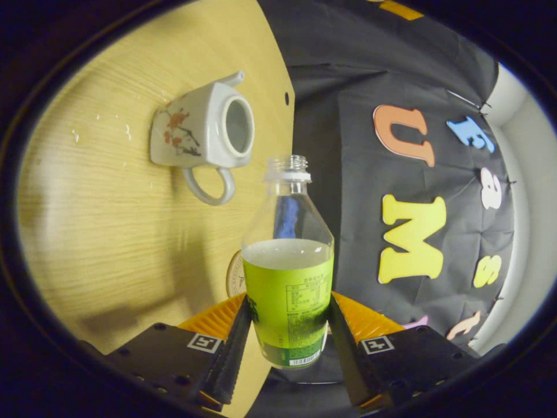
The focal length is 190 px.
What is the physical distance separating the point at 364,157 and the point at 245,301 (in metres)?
0.683

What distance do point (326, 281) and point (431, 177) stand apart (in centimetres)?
79.6

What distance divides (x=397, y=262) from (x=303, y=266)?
65.4cm

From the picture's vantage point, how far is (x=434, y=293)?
0.500 m

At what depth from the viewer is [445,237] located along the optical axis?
1.745ft

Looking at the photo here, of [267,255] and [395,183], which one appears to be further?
[395,183]

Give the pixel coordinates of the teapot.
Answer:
[203, 134]

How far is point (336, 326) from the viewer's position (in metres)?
0.094

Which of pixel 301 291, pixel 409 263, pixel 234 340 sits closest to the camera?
pixel 234 340

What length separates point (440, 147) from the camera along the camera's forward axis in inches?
22.77

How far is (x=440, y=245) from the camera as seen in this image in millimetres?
532

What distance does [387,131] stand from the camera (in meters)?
0.623

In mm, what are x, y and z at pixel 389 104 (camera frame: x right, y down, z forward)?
(511, -574, 633)

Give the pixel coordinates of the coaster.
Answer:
[235,274]

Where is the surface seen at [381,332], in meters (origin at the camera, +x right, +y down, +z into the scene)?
(0.054, 0.076, 0.067)

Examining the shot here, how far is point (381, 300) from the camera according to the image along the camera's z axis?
1.772 ft

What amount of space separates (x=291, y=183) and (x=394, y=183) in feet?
2.136

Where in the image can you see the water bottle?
(287, 273)

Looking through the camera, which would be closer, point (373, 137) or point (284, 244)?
point (284, 244)

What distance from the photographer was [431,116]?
0.595 m
